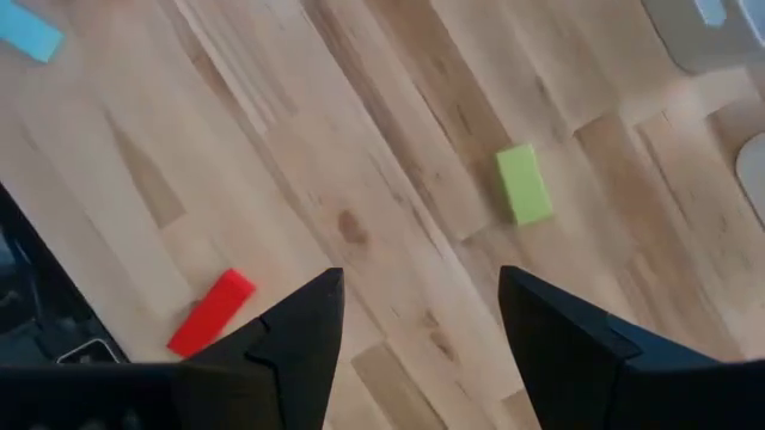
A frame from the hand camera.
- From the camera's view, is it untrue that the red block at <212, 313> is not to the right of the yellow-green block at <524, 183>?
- No
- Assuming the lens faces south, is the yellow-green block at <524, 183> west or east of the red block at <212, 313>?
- West
